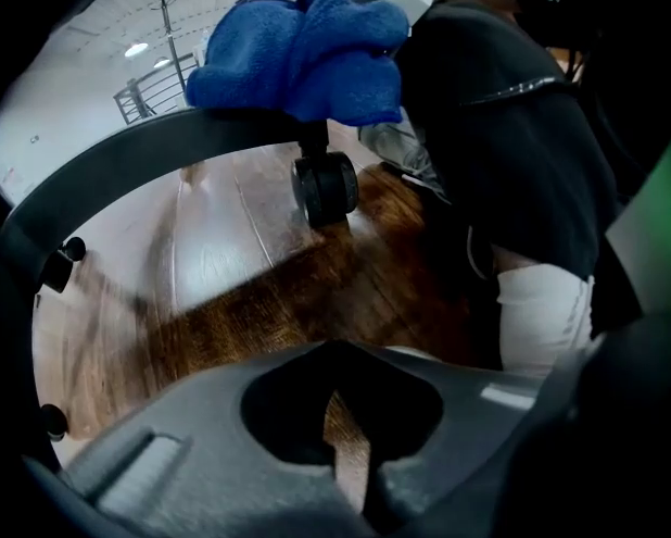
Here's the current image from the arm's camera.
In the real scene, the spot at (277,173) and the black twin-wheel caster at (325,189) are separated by one hundred forty-four millimetres, point to point.
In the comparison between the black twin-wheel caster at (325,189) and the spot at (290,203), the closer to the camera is the black twin-wheel caster at (325,189).
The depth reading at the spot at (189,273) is one hundred thirty-seven millimetres.
